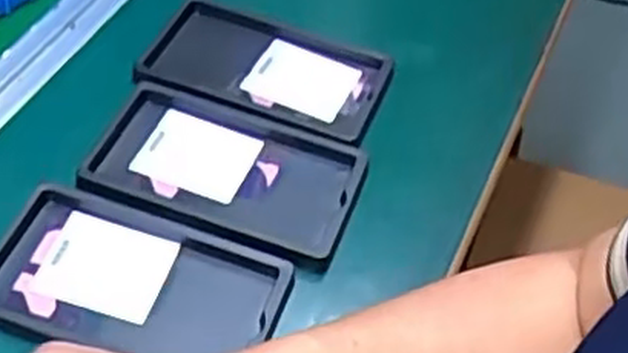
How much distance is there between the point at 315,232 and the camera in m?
0.524

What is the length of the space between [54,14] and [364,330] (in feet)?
1.258

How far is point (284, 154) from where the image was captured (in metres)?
0.568

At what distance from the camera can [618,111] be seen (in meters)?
1.822

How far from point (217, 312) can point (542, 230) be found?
0.704 meters

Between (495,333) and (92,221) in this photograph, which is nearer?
(495,333)

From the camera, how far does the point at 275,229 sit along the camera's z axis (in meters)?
0.520

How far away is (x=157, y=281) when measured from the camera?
19.84 inches

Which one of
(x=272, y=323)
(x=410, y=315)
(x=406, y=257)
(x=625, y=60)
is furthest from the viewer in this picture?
(x=625, y=60)

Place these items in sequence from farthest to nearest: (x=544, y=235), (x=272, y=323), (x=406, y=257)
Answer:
(x=544, y=235), (x=406, y=257), (x=272, y=323)

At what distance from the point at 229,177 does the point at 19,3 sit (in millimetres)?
226

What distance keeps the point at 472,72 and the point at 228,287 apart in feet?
0.847

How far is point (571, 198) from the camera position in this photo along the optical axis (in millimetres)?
1123

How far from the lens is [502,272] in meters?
0.432

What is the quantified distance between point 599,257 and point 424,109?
0.693ft

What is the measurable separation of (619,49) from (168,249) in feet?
4.702

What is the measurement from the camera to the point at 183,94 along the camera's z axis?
1.933 feet

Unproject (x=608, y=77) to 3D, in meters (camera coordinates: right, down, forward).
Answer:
(0.576, -0.194, 1.779)

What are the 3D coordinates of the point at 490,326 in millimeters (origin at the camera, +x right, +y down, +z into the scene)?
(80, 68, 411)

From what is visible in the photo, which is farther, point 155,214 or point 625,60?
point 625,60

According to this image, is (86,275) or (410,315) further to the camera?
(86,275)

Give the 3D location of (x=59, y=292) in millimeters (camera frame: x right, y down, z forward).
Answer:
(-141, 64, 492)

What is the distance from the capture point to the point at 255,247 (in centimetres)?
50.9
